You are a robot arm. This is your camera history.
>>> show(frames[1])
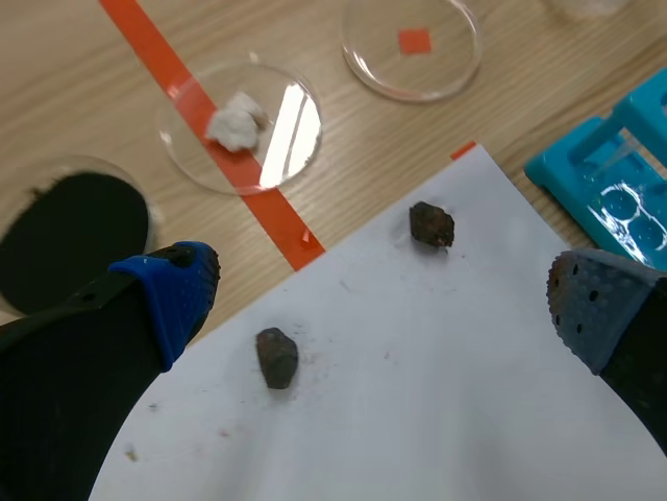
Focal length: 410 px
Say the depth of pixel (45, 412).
Around 6.1 cm
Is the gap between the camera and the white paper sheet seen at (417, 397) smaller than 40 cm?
Yes
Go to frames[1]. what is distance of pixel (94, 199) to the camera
Around 22.1 cm
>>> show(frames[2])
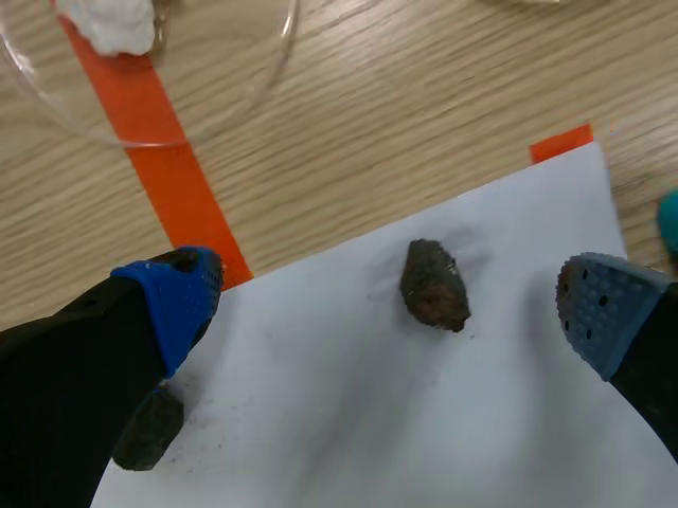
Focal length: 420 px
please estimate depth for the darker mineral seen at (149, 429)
Around 13.4 cm
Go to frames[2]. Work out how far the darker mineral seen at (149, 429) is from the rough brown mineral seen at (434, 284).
Around 10.2 cm
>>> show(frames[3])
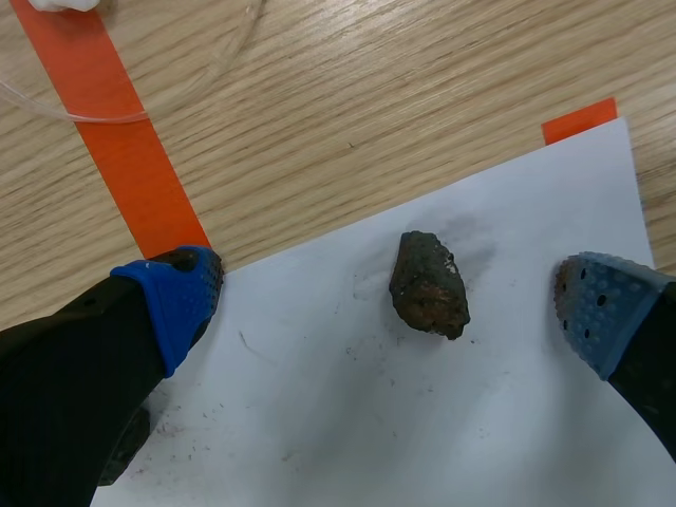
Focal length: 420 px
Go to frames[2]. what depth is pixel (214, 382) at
Around 14.7 cm
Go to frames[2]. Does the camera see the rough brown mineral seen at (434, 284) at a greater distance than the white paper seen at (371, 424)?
No
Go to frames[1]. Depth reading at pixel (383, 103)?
Around 25.5 cm
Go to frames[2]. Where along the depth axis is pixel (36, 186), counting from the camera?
Around 13.5 cm
